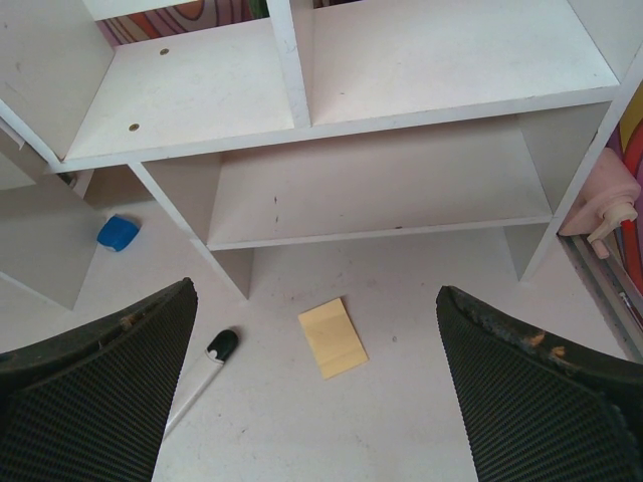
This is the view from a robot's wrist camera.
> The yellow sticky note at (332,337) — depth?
432 millimeters or so.
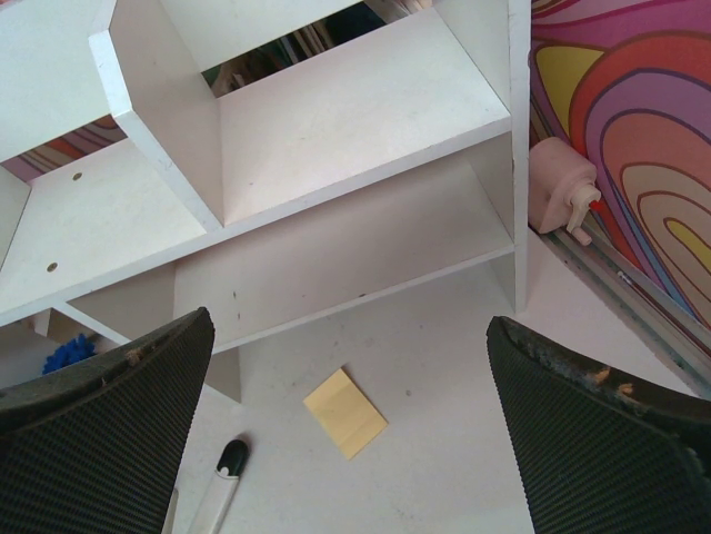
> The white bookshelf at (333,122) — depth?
293 millimeters or so.
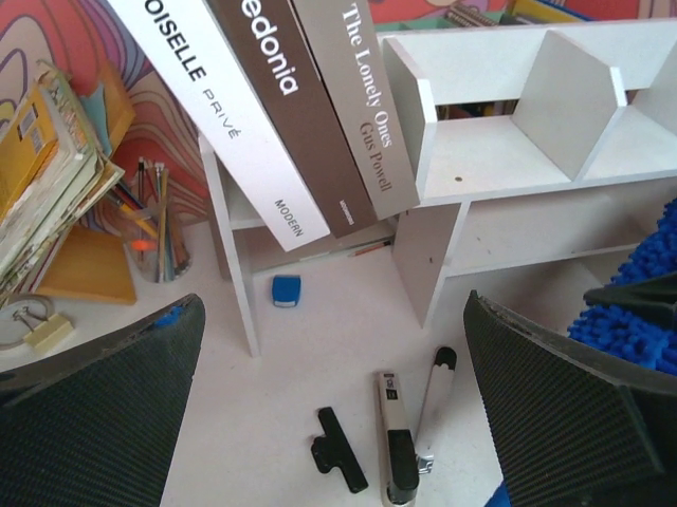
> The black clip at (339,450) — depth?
478 millimeters or so.
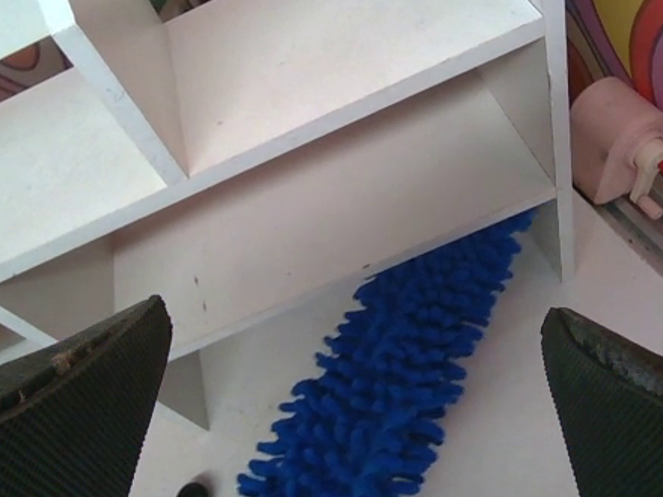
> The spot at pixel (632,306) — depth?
429 millimeters or so.
